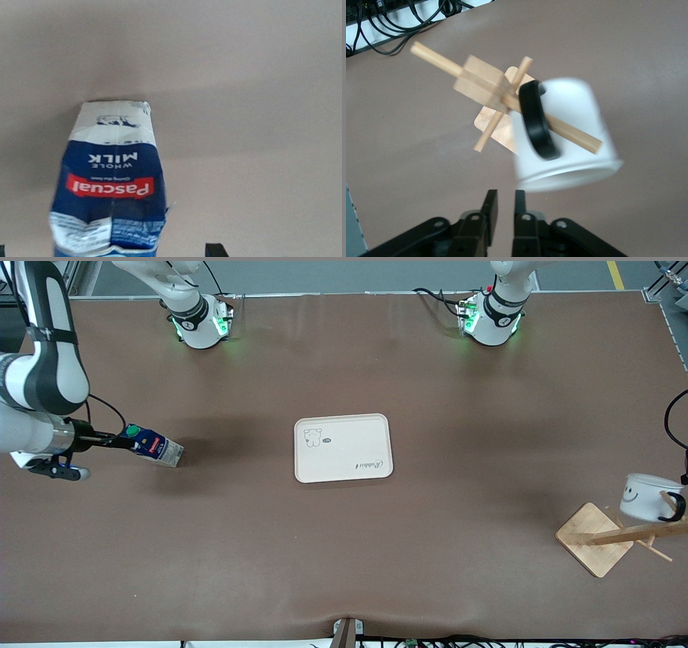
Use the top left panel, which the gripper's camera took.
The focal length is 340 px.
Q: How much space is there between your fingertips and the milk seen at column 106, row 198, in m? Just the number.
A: 0.032
